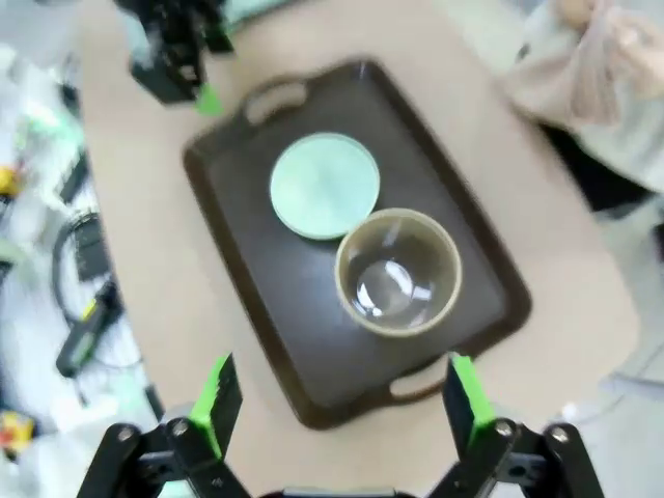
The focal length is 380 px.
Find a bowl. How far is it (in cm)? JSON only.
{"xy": [325, 186], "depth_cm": 39.0}
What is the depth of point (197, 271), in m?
0.437
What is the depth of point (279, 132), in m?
0.459
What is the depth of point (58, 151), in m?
0.667
